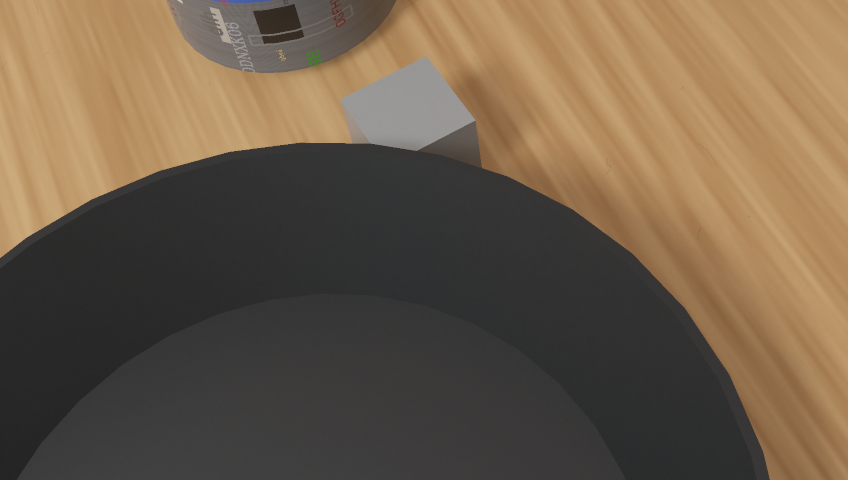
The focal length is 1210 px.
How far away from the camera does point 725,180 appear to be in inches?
14.90

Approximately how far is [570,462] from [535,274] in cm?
5.3

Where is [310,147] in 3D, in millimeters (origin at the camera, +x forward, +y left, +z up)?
(348, 33, 27)

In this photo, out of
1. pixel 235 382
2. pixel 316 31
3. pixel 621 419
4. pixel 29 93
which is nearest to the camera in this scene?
pixel 621 419

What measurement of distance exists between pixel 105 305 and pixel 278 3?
11.1 centimetres

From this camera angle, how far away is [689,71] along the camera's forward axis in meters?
0.403

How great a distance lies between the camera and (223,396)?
0.354m

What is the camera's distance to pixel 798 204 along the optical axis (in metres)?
0.371

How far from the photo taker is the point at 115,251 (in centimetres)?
35.2

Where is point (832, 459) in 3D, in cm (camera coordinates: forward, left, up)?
(32.7, -11.1, -5.9)

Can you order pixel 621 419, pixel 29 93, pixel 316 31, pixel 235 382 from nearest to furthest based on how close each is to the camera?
1. pixel 621 419
2. pixel 235 382
3. pixel 316 31
4. pixel 29 93

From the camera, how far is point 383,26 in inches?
16.94

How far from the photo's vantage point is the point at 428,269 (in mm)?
356

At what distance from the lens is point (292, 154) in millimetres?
348

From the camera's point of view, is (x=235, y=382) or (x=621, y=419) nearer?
(x=621, y=419)

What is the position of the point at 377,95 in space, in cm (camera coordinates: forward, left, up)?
(37.4, 1.4, 4.5)

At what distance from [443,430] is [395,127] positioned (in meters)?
0.093

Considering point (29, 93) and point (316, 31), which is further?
point (29, 93)

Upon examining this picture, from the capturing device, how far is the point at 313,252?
363 millimetres

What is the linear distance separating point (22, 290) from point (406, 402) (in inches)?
4.48

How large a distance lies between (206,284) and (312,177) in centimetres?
4.8

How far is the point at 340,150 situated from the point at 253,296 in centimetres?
5.6

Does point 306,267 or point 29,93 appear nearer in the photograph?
point 306,267
